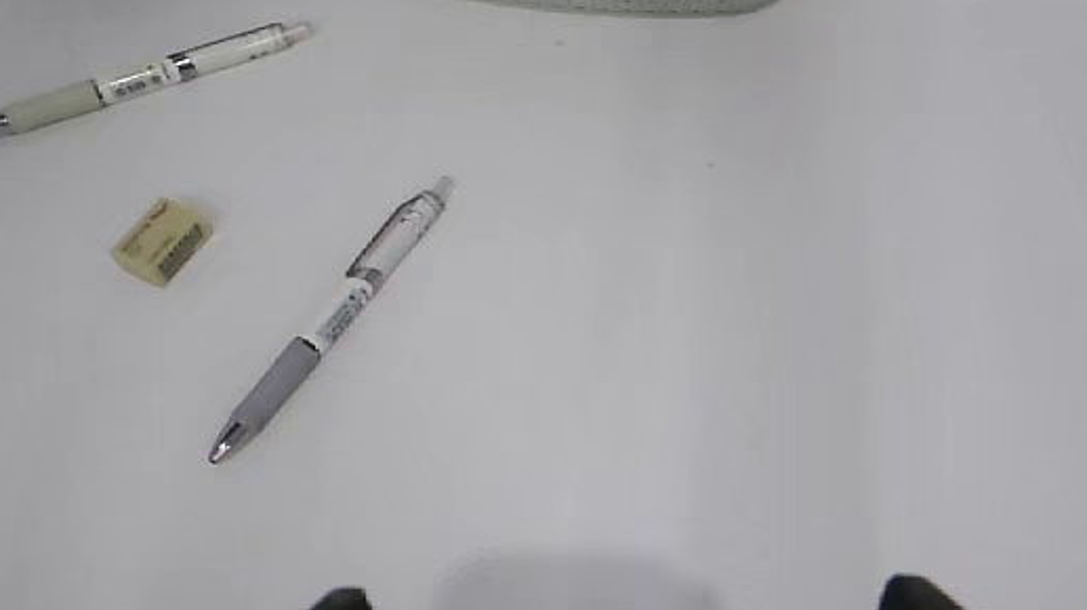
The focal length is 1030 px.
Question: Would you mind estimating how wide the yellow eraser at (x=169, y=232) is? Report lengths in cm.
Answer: About 2.2 centimetres.

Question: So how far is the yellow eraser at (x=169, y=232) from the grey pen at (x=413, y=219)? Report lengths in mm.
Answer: Best guess: 93 millimetres.

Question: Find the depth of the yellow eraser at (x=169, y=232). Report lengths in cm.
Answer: It's roughly 40.3 centimetres from the lens.

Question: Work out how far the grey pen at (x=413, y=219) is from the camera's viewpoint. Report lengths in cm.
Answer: Looks like 41.0 centimetres.

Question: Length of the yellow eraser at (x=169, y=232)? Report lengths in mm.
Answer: 34 millimetres, roughly.

